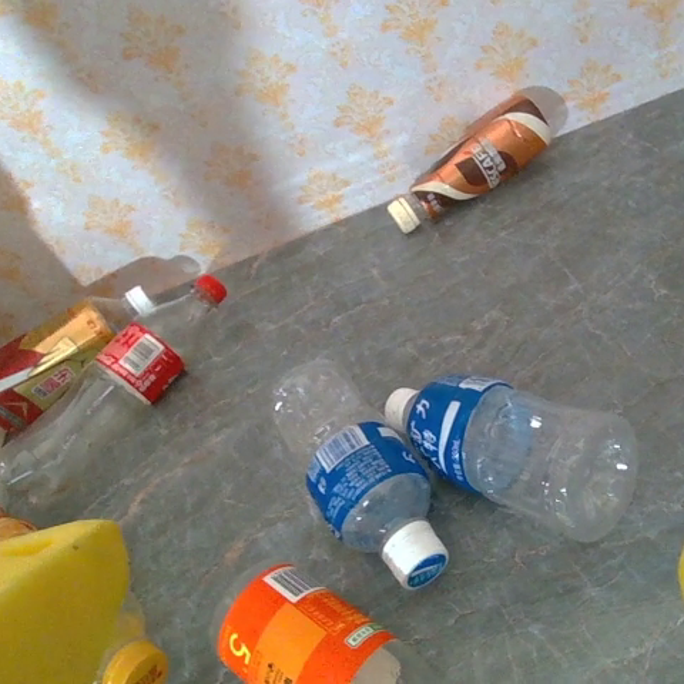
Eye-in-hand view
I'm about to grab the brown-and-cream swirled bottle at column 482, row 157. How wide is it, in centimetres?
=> Around 5.3 cm.
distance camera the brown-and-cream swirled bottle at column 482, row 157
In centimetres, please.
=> Around 50.7 cm.
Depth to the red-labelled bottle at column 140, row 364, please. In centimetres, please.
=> Around 47.4 cm.
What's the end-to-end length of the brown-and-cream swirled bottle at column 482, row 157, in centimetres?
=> Around 20.4 cm.
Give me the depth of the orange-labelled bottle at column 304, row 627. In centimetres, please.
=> Around 26.7 cm.
